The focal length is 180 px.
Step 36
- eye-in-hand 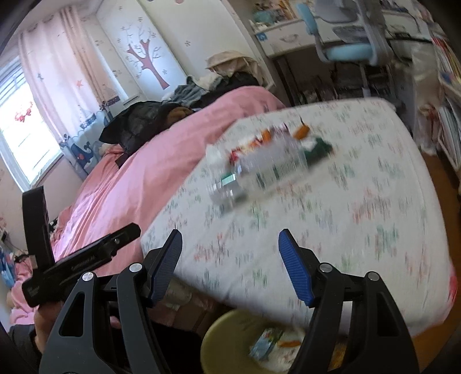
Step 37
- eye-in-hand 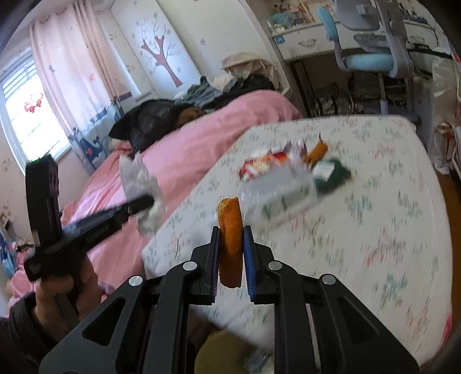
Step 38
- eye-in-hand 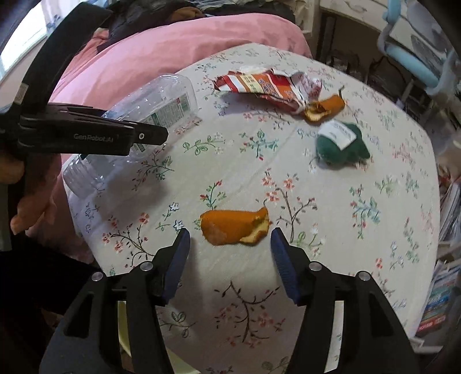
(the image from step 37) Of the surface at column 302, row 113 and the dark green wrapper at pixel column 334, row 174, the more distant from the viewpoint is the surface at column 302, row 113.
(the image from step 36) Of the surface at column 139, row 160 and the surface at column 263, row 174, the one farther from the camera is the surface at column 139, row 160.
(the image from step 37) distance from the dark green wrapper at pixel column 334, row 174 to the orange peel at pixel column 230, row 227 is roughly 20.0 cm
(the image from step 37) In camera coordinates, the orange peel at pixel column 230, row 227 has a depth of 10.9 cm.
